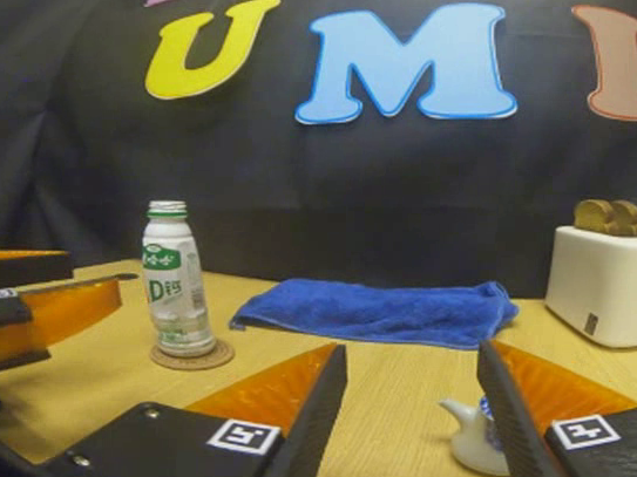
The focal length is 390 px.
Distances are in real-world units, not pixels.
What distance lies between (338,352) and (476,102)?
0.531 meters

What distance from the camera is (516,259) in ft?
1.766

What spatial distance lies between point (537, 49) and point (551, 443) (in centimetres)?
66.2

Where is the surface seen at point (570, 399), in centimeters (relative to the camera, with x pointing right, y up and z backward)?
(7.0, -5.6, -8.2)

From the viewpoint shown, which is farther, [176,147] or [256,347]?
[176,147]

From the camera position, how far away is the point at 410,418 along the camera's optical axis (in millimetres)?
262

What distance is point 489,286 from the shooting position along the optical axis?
19.12 inches

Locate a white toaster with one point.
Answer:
(622, 286)

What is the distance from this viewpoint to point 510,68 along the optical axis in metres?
0.493

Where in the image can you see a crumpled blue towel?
(378, 312)

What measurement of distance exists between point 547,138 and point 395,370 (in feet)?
1.487

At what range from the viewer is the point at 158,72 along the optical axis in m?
0.741

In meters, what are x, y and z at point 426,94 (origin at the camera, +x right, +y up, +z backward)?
(0.168, 0.264, -0.543)

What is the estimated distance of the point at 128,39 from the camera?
75.7 cm

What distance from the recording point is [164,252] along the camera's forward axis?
0.336m

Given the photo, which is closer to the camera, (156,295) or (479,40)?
(156,295)

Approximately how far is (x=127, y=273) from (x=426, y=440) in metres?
0.687

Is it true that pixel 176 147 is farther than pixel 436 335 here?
Yes

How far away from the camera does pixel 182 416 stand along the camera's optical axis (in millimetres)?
83
